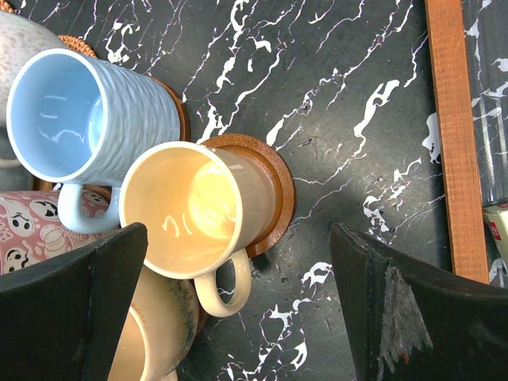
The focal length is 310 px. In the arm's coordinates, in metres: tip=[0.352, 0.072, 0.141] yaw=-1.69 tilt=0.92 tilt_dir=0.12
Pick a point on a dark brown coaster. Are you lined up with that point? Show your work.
Dark brown coaster: pixel (251, 147)
Where the gripper would land if it went straight down: (281, 213)
Offset right in the picture ≈ -0.025 m
Offset up in the picture ≈ 0.056 m
Picture right, in the arm's axes = (cos(yaw), sin(yaw)) = (cos(-1.69), sin(-1.69)) = (-0.119, -0.993)
Picture up, in the arm's axes = (-sin(yaw), cos(yaw)) = (0.993, -0.119)
Move = offset right × picture right + offset up × picture up = -0.025 × (-0.119, -0.993) + 0.056 × (0.993, -0.119) = (0.059, 0.018) m
New position = tip + move = (0.352, 0.072) + (0.059, 0.018) = (0.411, 0.090) m
Distance to move = √(0.059² + 0.018²) = 0.062 m
Lined up (within 0.02 m)? 0.062 ≥ 0.02, so no
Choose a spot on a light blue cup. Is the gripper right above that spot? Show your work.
Light blue cup: pixel (85, 115)
Where the gripper would land if it went straight down: (281, 213)
Offset right in the picture ≈ -0.165 m
Offset up in the picture ≈ 0.084 m
Picture right, in the arm's axes = (cos(yaw), sin(yaw)) = (cos(-1.69), sin(-1.69)) = (-0.119, -0.993)
Picture up, in the arm's axes = (-sin(yaw), cos(yaw)) = (0.993, -0.119)
Move = offset right × picture right + offset up × picture up = -0.165 × (-0.119, -0.993) + 0.084 × (0.993, -0.119) = (0.103, 0.154) m
New position = tip + move = (0.352, 0.072) + (0.103, 0.154) = (0.455, 0.226) m
Distance to move = √(0.103² + 0.154²) = 0.185 m
Lined up (within 0.02 m)? 0.185 ≥ 0.02, so no
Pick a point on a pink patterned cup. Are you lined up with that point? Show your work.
Pink patterned cup: pixel (34, 236)
Where the gripper would land if it went straight down: (281, 213)
Offset right in the picture ≈ -0.156 m
Offset up in the picture ≈ -0.013 m
Picture right, in the arm's axes = (cos(yaw), sin(yaw)) = (cos(-1.69), sin(-1.69)) = (-0.119, -0.993)
Picture up, in the arm's axes = (-sin(yaw), cos(yaw)) = (0.993, -0.119)
Move = offset right × picture right + offset up × picture up = -0.156 × (-0.119, -0.993) + (-0.013) × (0.993, -0.119) = (0.006, 0.156) m
New position = tip + move = (0.352, 0.072) + (0.006, 0.156) = (0.358, 0.228) m
Distance to move = √(0.006² + 0.156²) = 0.156 m
Lined up (within 0.02 m)? 0.156 ≥ 0.02, so no
